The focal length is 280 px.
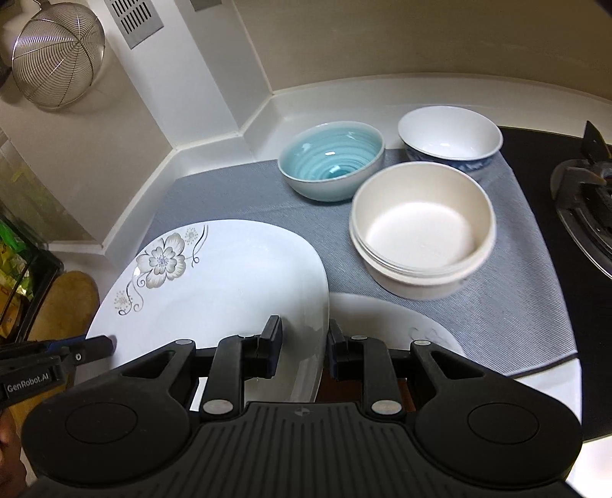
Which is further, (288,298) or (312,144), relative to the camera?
(312,144)

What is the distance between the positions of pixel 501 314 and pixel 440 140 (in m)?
0.218

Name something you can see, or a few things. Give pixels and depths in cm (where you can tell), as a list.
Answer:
- teal bowl (331, 160): 34.5 cm
- gas stove burner (589, 191)
- blue-patterned white bowl (451, 138): 29.3 cm
- wire strainer (57, 54)
- grey mat (508, 306): 18.8 cm
- cream bowl (421, 230): 26.1 cm

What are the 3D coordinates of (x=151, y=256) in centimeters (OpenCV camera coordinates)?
(-12.2, 0.1, 21.0)

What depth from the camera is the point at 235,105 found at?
1.284ft

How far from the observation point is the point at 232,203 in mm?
371

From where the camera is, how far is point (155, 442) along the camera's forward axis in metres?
0.041

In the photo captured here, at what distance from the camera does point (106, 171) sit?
13.36 inches

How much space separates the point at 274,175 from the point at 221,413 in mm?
354

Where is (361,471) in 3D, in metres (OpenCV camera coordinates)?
(0.010, 0.037, 0.039)

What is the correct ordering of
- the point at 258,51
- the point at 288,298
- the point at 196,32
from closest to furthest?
the point at 288,298 < the point at 196,32 < the point at 258,51

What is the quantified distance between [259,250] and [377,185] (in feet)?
0.430

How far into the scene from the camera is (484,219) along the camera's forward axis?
204 mm

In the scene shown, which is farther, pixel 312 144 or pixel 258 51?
pixel 258 51

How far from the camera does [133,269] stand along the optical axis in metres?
0.207

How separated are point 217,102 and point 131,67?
0.554 ft

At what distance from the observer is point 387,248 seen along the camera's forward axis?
10.18 inches

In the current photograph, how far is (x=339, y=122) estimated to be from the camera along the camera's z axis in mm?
334
